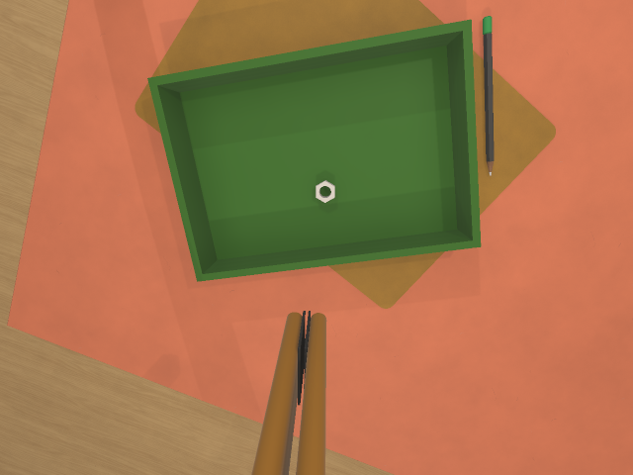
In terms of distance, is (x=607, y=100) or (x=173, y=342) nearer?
(x=607, y=100)

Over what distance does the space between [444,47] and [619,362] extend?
397 mm

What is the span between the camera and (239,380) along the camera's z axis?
448mm

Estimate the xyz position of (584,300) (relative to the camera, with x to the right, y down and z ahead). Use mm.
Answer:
(292, 69, 396)

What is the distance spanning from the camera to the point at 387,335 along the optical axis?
421mm

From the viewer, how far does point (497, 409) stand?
0.44m

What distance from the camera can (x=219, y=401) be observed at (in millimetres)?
458

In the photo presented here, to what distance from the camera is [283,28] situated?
1.134 feet

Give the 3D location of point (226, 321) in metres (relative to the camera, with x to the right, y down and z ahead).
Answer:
(-0.106, 0.099, 0.429)

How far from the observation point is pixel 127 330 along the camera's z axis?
440 mm

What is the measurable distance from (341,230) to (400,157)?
95 millimetres

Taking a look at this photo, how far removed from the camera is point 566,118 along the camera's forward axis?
1.152ft

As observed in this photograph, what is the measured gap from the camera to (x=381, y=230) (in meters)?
0.39

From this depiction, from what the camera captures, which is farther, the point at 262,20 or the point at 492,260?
the point at 492,260

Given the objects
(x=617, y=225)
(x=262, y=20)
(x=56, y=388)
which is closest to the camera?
(x=262, y=20)

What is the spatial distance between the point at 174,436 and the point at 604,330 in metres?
1.54

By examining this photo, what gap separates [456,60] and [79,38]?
364mm
